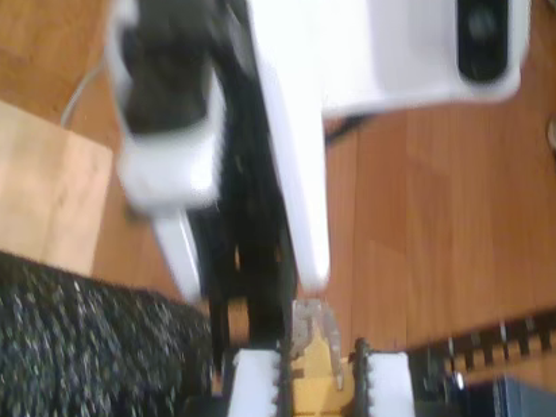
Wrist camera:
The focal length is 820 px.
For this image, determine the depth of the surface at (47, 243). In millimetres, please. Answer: 717
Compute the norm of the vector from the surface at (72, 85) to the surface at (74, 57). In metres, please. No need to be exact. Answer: 0.07
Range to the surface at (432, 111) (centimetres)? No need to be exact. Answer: 258
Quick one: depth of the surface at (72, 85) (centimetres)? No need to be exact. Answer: 178
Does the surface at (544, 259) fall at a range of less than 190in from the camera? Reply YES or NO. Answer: YES
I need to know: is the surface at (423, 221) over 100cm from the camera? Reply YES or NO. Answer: YES
